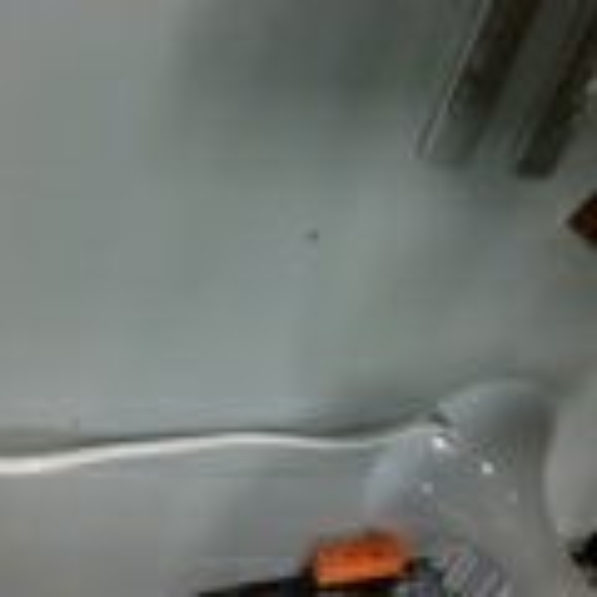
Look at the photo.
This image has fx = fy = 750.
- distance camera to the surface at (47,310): 274 mm.
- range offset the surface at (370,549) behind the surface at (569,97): 142 mm.
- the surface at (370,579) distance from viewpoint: 455 mm.
